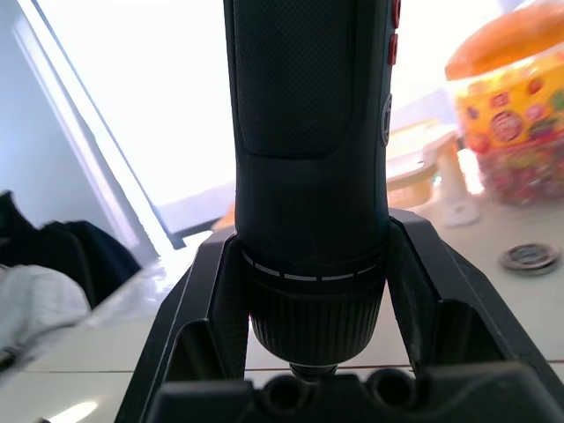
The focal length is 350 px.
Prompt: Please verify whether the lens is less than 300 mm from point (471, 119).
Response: No.

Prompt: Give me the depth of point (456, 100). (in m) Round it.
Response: 0.39 m.

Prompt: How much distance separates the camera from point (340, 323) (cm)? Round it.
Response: 8 cm.

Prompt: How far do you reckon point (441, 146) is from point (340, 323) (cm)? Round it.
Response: 40 cm.

